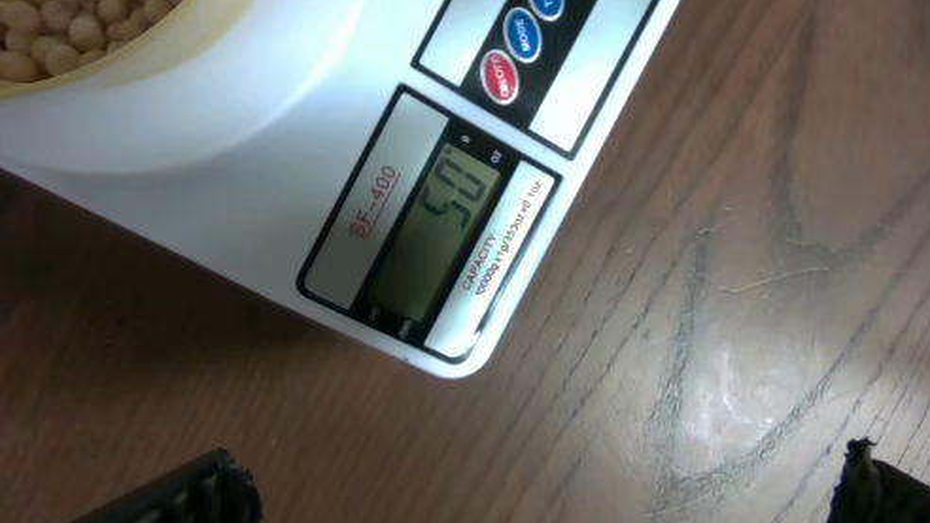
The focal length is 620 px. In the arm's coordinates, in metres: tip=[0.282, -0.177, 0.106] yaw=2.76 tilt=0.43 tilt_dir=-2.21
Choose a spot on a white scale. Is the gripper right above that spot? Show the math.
White scale: pixel (378, 212)
Spot straight below the gripper: (506, 363)
Gap right in the picture ~ -0.039 m
Gap up in the picture ~ 0.049 m
Picture right, in the arm's axes = (cos(yaw), sin(yaw)) = (cos(2.76), sin(2.76)) = (-0.928, 0.372)
Picture up, in the arm's axes = (-sin(yaw), cos(yaw)) = (-0.372, -0.928)
Move = gap right * picture right + gap up * picture up = -0.039 * (-0.928, 0.372) + 0.049 * (-0.372, -0.928) = (0.018, -0.060) m
New position = tip + move = (0.282, -0.177) + (0.018, -0.060) = (0.300, -0.237) m
Distance to move = sqrt(0.018**2 + (-0.060)**2) = 0.063 m
Lined up (within 0.02 m)? 0.063 >= 0.02, so no
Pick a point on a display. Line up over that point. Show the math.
Display: pixel (458, 191)
Spot straight below the gripper: (506, 363)
Gap right in the picture ~ -0.016 m
Gap up in the picture ~ 0.056 m
Picture right, in the arm's axes = (cos(yaw), sin(yaw)) = (cos(2.76), sin(2.76)) = (-0.928, 0.372)
Picture up, in the arm's axes = (-sin(yaw), cos(yaw)) = (-0.372, -0.928)
Move = gap right * picture right + gap up * picture up = -0.016 * (-0.928, 0.372) + 0.056 * (-0.372, -0.928) = (-0.006, -0.058) m
New position = tip + move = (0.282, -0.177) + (-0.006, -0.058) = (0.276, -0.235) m
Distance to move = sqrt((-0.006)**2 + (-0.058)**2) = 0.058 m
Lined up already (within 0.02 m)? 0.058 >= 0.02, so no
